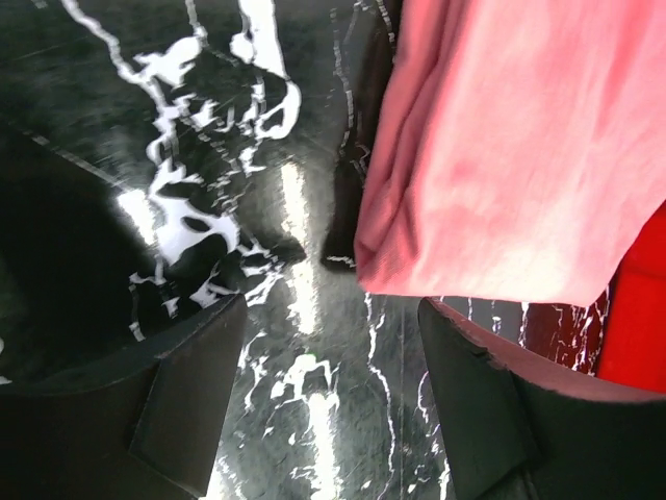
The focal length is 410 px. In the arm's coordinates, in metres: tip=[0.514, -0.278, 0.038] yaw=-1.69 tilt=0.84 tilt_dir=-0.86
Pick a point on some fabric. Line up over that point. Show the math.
Fabric: pixel (516, 174)
Where the gripper would land: (295, 287)
Error right in the image: about 0.100 m
Error up in the image: about 0.045 m
Image right, in the arm's axes = (cos(yaw), sin(yaw)) = (cos(-1.69), sin(-1.69)) = (-0.119, -0.993)
Image up, in the arm's axes = (-sin(yaw), cos(yaw)) = (0.993, -0.119)
Move = error right * image right + error up * image up = 0.100 * (-0.119, -0.993) + 0.045 * (0.993, -0.119) = (0.033, -0.105) m
Target = tip + move = (0.514, -0.278) + (0.033, -0.105) = (0.547, -0.383) m
Length of the move = sqrt(0.033^2 + (-0.105)^2) = 0.110 m
Lined up before the move (within 0.02 m)? 0.110 >= 0.02, so no
